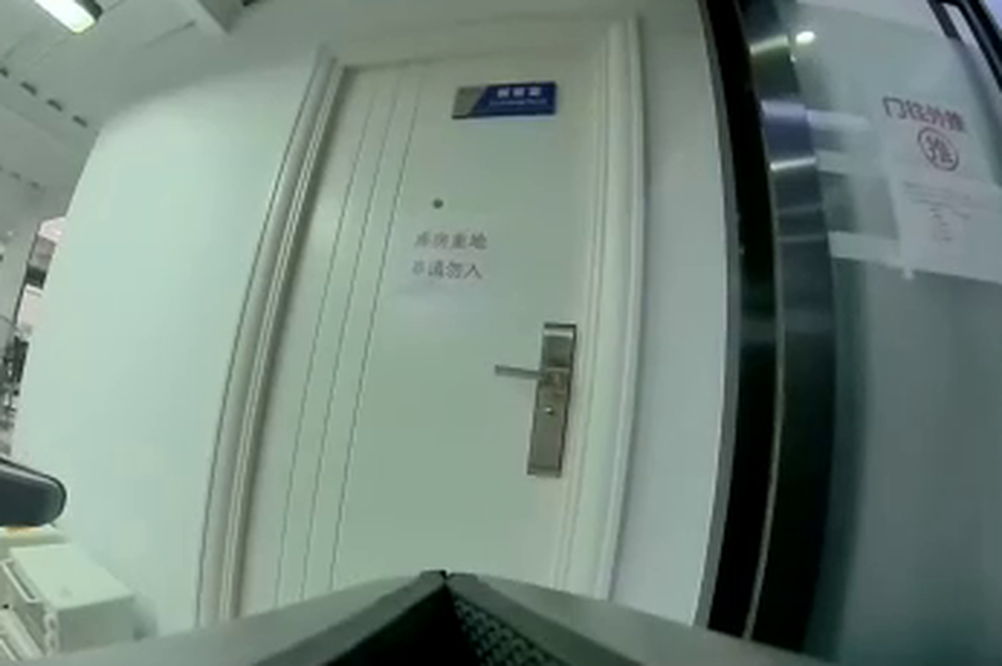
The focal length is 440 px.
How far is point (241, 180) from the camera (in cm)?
131.2
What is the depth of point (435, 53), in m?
1.256
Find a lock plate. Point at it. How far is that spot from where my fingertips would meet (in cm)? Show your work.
Where the fingertips would meet: at (421, 577), depth ≈ 10.7 cm
Lock plate: at (545, 403), depth ≈ 96.4 cm
Ahead = object depth - fingertip depth = 96.4 - 10.7 = 85.7 cm
Right of the fingertips ≈ 22.3 cm
Down from the fingertips ≈ 2.0 cm
Distance = √(ahead² + right² + down²) = √(85.7² + 22.3² + 2.0²) = 88.6 cm
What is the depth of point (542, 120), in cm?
112.7
